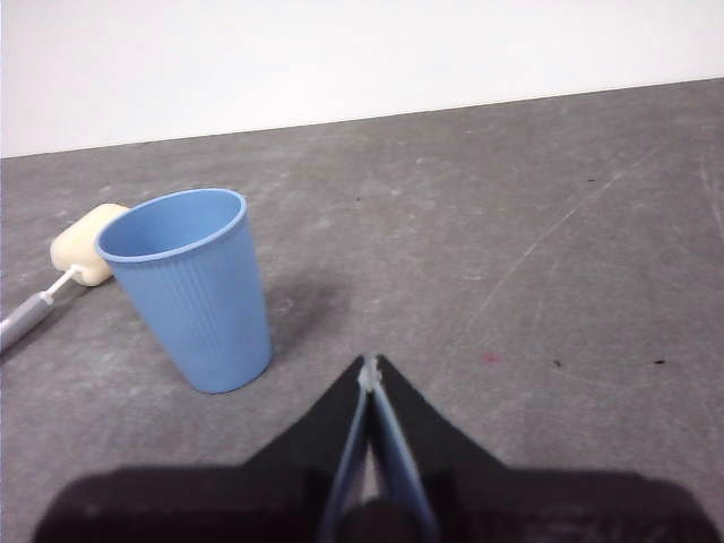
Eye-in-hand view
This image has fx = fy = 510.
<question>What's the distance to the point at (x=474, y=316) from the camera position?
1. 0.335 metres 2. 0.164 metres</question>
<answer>1.</answer>
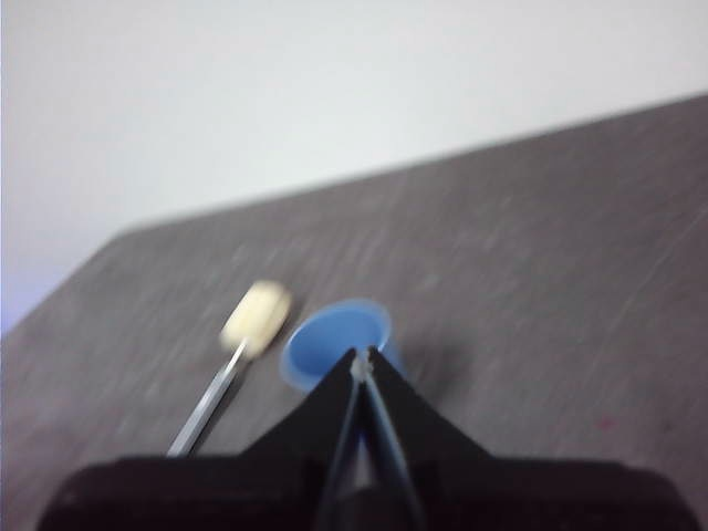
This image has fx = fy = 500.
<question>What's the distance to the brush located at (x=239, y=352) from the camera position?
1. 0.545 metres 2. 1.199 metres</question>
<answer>1.</answer>
